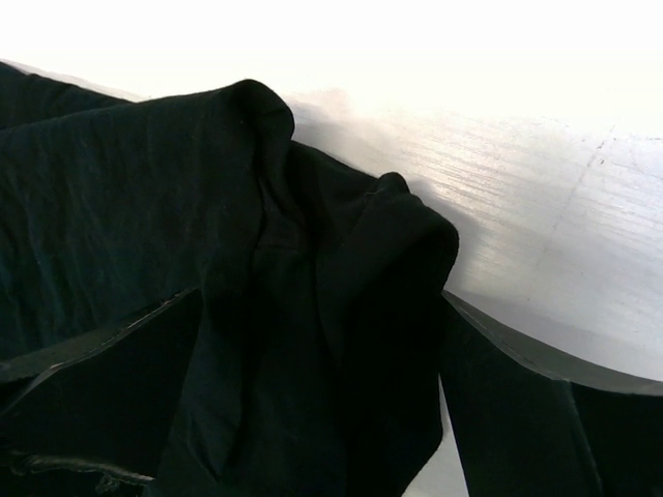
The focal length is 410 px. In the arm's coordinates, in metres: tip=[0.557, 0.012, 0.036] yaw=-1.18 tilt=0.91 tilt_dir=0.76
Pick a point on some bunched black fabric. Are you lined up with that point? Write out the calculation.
Bunched black fabric: at (135, 186)
Spot straight below the gripper: (314, 299)
Error right in the image: about -0.070 m
Error up in the image: about 0.042 m
Image right, in the arm's axes = (cos(yaw), sin(yaw)) = (cos(-1.18), sin(-1.18)) = (0.381, -0.925)
Image up, in the arm's axes = (-sin(yaw), cos(yaw)) = (0.925, 0.381)
Move = error right * image right + error up * image up = -0.070 * (0.381, -0.925) + 0.042 * (0.925, 0.381) = (0.012, 0.081) m
Goal = tip + move = (0.557, 0.012) + (0.012, 0.081) = (0.569, 0.093) m
Length of the move = sqrt(0.012^2 + 0.081^2) = 0.082 m
Lined up (within 0.02 m)? 0.082 >= 0.02, so no
